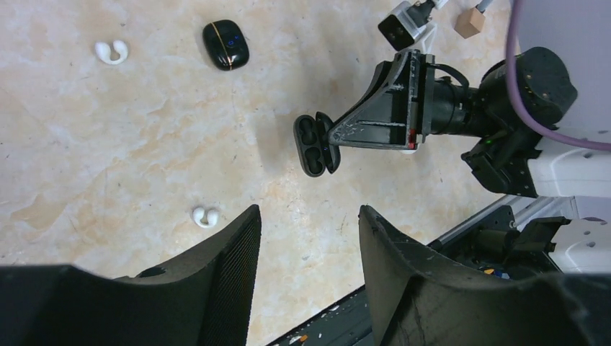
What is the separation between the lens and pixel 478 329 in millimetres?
51

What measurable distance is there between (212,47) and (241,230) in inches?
11.42

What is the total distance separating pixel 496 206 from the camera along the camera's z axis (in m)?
0.564

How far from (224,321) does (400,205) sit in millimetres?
421

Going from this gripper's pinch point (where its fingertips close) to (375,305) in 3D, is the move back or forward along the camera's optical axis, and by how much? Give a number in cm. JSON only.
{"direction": "back", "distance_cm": 3.9}

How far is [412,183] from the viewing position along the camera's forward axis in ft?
1.582

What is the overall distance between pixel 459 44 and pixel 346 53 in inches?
9.07

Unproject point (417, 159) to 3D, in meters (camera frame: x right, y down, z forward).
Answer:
(0.167, -0.021, 0.487)

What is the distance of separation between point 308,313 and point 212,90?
1.002 feet

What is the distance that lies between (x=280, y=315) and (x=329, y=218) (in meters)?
0.138

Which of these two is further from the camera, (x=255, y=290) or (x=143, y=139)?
(x=255, y=290)

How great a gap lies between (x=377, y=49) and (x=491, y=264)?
381 mm

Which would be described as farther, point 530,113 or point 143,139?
point 143,139

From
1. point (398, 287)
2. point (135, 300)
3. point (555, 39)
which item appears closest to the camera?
point (135, 300)

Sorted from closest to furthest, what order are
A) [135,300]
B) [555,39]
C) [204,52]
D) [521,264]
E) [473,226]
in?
[135,300], [204,52], [521,264], [473,226], [555,39]

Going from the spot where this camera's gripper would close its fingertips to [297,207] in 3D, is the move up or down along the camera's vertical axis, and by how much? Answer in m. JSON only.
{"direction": "down", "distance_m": 0.025}

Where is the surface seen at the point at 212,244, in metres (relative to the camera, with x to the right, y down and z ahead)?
(-0.030, 0.022, 0.096)

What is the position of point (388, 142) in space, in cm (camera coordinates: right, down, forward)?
(8.1, -3.2, 32.5)

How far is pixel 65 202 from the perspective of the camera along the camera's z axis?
0.299 meters

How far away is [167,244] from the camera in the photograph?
33.7 centimetres

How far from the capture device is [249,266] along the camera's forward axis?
0.385ft

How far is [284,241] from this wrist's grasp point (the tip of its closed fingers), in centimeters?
25.7

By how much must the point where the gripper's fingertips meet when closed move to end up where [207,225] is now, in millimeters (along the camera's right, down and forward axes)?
(-116, 39, 200)

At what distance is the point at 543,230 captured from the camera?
0.423m

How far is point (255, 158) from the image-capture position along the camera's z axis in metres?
0.378

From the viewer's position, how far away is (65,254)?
299 millimetres

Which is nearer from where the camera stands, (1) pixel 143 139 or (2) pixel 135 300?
(2) pixel 135 300
